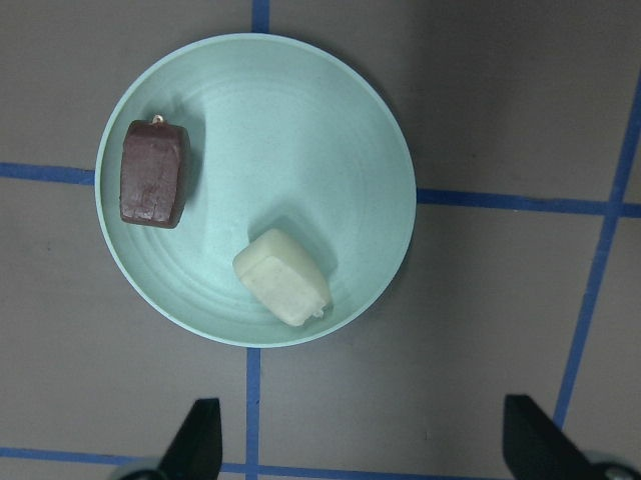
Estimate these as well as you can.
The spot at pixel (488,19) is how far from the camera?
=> 27.8 cm.
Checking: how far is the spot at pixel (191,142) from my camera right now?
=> 29.7 cm.
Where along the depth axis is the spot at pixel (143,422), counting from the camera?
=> 36.7 cm.
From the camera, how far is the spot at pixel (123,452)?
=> 37.6 cm.
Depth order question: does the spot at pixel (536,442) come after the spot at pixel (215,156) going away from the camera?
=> No.
